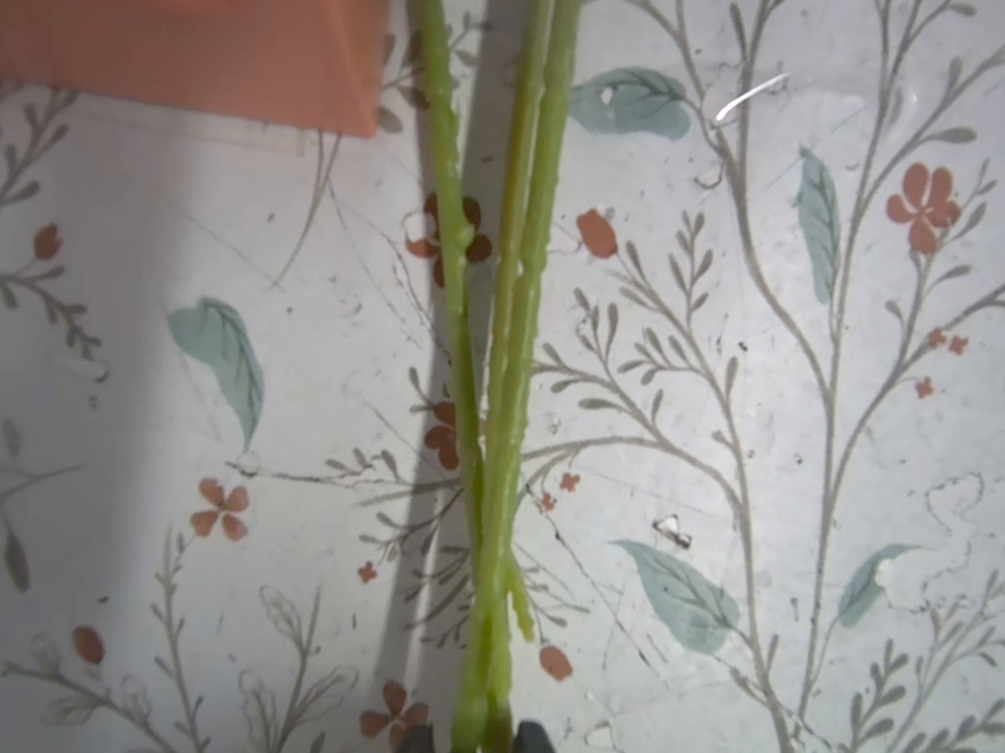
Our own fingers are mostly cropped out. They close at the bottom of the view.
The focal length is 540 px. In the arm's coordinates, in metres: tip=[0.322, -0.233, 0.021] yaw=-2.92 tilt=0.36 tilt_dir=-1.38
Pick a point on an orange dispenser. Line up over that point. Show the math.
Orange dispenser: pixel (245, 45)
Where the gripper would land: (487, 741)
Offset right in the picture ≈ -0.034 m
Offset up in the picture ≈ 0.107 m
Picture right, in the arm's axes = (cos(yaw), sin(yaw)) = (cos(-2.92), sin(-2.92)) = (-0.976, -0.220)
Picture up, in the arm's axes = (-sin(yaw), cos(yaw)) = (0.220, -0.976)
Move = offset right · picture right + offset up · picture up = -0.034 · (-0.976, -0.220) + 0.107 · (0.220, -0.976) = (0.057, -0.097) m
New position = tip + move = (0.322, -0.233) + (0.057, -0.097) = (0.379, -0.330) m
Length of the move = √(0.057² + (-0.097)²) = 0.113 m
Lined up to begin with (within 0.02 m)? 0.113 ≥ 0.02, so no
